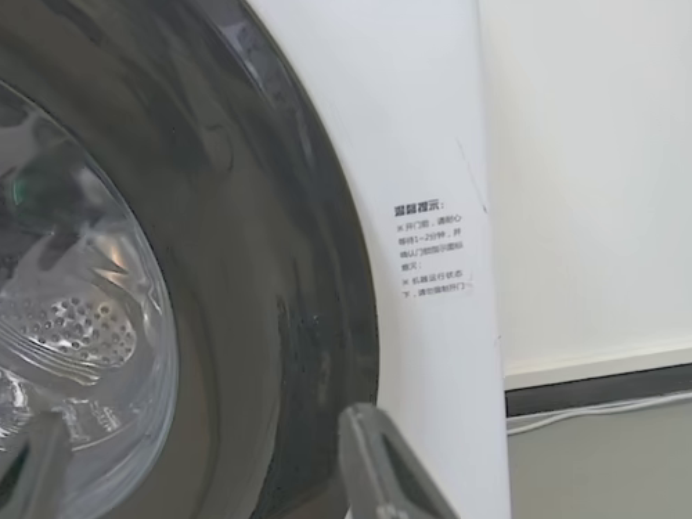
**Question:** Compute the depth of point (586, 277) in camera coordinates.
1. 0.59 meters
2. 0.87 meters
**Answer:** 2. 0.87 meters

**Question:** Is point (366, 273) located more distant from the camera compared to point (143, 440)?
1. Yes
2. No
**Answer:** 2. No

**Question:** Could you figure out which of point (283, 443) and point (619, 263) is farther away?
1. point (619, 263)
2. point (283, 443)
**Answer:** 1. point (619, 263)

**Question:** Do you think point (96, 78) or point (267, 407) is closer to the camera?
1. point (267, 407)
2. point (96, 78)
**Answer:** 2. point (96, 78)

